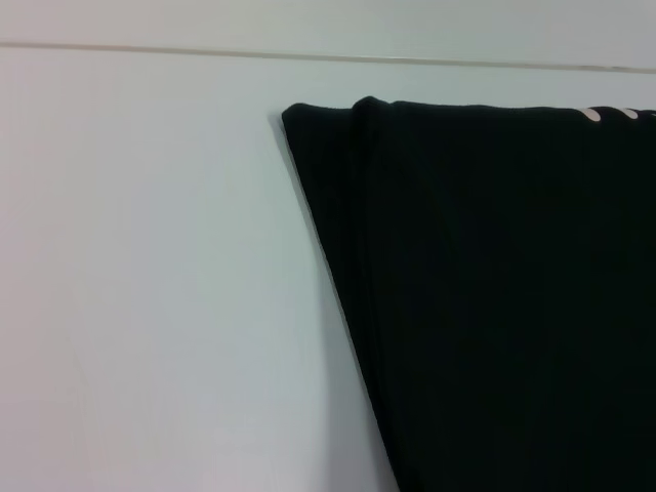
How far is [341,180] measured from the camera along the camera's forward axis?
274 millimetres

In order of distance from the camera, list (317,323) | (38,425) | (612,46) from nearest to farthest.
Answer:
(38,425), (317,323), (612,46)

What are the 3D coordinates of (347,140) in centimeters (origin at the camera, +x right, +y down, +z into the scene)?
(1.2, -4.9, 28.4)

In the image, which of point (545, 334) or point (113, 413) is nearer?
point (113, 413)

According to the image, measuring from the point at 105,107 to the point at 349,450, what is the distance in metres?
0.175

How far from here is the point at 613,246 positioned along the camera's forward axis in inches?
11.68

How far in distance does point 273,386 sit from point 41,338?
8.0 centimetres

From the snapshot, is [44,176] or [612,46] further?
[612,46]

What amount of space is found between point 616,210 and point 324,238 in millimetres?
153

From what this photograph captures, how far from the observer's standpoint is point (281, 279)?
249 millimetres

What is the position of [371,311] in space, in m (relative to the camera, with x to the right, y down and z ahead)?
(0.019, 0.024, 0.241)

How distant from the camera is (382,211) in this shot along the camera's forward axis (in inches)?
10.12

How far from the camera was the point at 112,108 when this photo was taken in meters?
0.272

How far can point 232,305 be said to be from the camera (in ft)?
0.775

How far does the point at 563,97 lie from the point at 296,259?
0.748 ft

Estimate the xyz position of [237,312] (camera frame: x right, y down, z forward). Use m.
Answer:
(-0.032, 0.024, 0.235)

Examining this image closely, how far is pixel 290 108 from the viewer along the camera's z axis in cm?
29.4

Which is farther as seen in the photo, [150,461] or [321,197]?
[321,197]

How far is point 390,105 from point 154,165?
10.7 cm

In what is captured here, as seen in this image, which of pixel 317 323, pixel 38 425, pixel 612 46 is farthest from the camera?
pixel 612 46

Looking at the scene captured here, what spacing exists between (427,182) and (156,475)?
0.509 feet

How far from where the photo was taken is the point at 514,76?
1.259 ft

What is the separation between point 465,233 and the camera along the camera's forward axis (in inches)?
10.47
